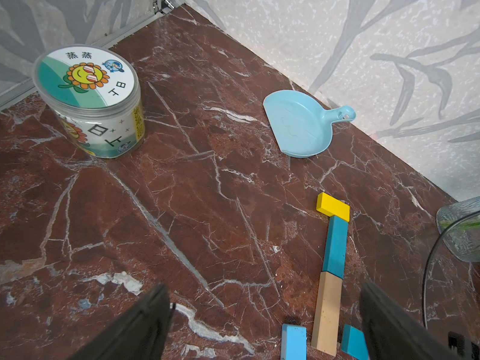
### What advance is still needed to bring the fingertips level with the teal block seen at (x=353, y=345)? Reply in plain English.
0.083 m.

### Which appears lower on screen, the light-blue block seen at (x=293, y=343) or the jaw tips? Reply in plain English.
In the shot, the light-blue block seen at (x=293, y=343) appears lower than the jaw tips.

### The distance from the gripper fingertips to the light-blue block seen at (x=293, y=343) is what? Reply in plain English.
Roughly 0.206 m.

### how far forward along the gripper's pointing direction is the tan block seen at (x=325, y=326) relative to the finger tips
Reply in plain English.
Approximately 0.093 m.

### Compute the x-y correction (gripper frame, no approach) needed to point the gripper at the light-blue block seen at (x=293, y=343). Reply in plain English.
Move the gripper 0.037 m right and 0.189 m down.

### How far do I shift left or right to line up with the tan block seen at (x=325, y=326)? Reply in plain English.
Should be 0.083 m right.

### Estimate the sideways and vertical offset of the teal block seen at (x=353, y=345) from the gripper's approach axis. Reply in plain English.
The sideways and vertical offset from the gripper's axis to the teal block seen at (x=353, y=345) is 0.120 m right and 0.217 m down.

